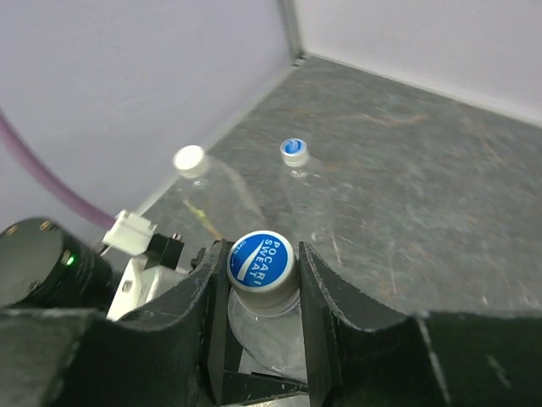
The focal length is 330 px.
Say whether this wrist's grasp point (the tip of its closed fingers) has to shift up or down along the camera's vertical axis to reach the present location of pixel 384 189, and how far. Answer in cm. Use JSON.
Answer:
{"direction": "up", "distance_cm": 4.7}

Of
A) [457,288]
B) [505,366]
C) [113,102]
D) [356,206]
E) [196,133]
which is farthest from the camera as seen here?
[196,133]

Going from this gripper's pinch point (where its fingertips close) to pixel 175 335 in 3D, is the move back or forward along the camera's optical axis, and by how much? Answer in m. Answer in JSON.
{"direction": "back", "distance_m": 0.116}

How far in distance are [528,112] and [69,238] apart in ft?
2.378

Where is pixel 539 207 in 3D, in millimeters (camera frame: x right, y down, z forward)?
(409, 5, 497)

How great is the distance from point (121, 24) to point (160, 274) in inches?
22.84

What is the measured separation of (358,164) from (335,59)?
33.6cm

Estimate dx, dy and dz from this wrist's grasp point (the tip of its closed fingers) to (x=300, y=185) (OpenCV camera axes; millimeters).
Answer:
(43, -46, 297)

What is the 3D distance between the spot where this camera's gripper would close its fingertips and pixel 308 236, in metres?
0.432

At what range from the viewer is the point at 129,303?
0.479ft

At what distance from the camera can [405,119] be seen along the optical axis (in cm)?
65.3

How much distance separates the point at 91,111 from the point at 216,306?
0.639 m

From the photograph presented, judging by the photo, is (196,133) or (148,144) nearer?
(148,144)

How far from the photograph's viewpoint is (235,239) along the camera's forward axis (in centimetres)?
52.9

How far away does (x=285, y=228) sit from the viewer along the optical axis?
594 mm

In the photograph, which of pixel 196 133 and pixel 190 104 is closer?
pixel 190 104

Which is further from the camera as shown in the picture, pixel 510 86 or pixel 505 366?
pixel 510 86

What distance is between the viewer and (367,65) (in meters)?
0.763

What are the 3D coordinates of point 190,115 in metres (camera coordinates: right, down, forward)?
(-0.183, -0.203, 0.761)

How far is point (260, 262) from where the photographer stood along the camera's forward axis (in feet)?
0.402

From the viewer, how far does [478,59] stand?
58.8 centimetres

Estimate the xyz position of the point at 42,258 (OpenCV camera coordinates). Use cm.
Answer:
(-12.7, 3.0, 18.4)

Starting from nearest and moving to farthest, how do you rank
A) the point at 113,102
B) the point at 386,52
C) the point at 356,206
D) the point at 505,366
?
the point at 505,366
the point at 356,206
the point at 113,102
the point at 386,52

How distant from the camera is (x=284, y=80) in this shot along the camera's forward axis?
816 millimetres

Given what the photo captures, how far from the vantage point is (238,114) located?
863 millimetres

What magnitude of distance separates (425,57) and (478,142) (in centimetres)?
20.7

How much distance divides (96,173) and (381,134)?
0.575 metres
